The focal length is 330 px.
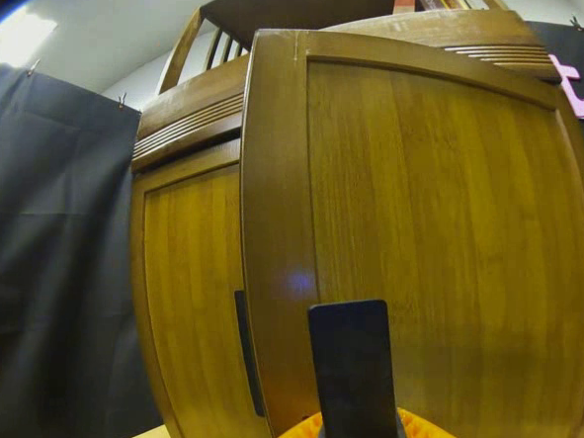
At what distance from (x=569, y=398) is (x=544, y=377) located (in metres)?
0.05

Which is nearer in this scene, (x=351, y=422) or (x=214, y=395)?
(x=351, y=422)

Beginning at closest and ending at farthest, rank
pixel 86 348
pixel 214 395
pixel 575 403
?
pixel 575 403
pixel 214 395
pixel 86 348

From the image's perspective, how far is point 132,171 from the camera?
43.8 cm

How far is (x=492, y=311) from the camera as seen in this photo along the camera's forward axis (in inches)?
6.10

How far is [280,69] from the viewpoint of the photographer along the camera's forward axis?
0.579 ft

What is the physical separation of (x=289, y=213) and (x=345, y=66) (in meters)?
0.12

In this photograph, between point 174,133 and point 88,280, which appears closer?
point 174,133

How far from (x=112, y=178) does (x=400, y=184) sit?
1268 millimetres

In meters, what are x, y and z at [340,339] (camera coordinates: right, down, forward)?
(0.017, 0.049, 0.106)

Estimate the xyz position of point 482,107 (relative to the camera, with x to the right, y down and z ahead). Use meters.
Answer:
(0.129, -0.098, 0.185)

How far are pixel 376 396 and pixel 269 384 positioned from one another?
0.06 m

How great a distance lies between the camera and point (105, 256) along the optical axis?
1.04m

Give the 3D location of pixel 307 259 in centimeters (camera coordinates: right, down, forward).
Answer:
(0.8, 2.2, 15.4)

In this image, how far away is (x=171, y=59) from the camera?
1.807ft

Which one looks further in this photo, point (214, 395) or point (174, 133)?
point (174, 133)

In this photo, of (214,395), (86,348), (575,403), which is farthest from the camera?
(86,348)

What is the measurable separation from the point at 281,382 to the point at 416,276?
0.10 m

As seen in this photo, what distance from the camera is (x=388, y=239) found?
16.4 centimetres

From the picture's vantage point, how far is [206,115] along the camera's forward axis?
0.39 metres

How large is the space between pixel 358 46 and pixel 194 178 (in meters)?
0.26

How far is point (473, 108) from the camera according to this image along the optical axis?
0.18 metres

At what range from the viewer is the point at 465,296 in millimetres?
157
